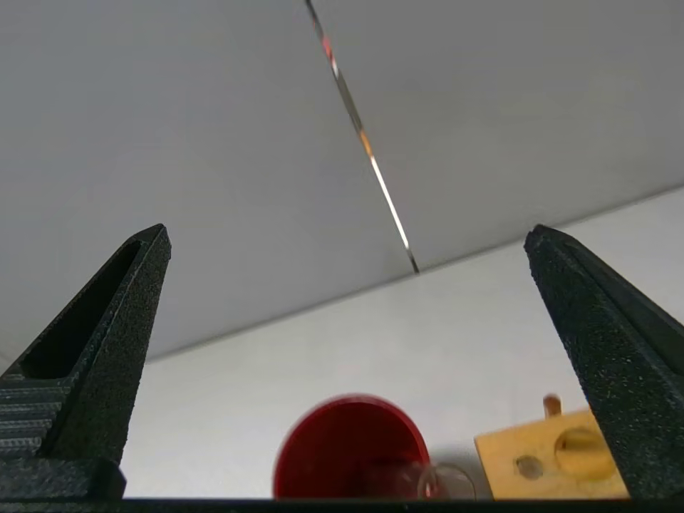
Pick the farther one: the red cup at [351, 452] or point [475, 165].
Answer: Point [475, 165].
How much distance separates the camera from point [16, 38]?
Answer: 24.6 centimetres.
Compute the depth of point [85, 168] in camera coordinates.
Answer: 30.7 centimetres.
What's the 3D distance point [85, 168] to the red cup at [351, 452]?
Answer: 25.9 centimetres.
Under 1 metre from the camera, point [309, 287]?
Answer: Yes.
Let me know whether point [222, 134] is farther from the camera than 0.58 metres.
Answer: No.
